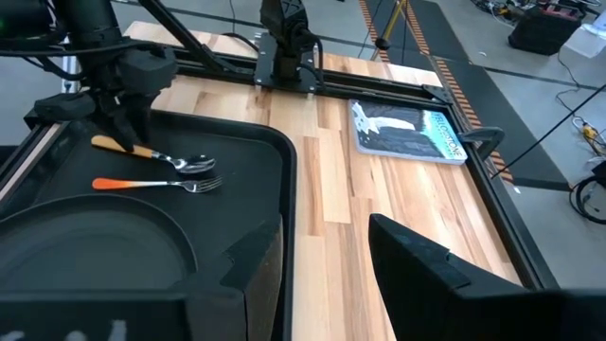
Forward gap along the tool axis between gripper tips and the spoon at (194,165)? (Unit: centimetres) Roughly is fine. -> Roughly 34 cm ahead of the tips.
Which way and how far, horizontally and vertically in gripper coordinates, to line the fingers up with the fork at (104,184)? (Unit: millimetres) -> To center the fork at (104,184) on the tool axis, the gripper moves 281 mm left and 107 mm down.
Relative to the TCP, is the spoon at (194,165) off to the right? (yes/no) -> No
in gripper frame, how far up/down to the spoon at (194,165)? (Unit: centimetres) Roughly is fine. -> The up/down move of the end effector in its own frame that lines it up with the spoon at (194,165) is 10 cm down.
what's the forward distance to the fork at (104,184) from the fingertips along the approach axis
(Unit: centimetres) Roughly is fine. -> Roughly 29 cm ahead of the tips.
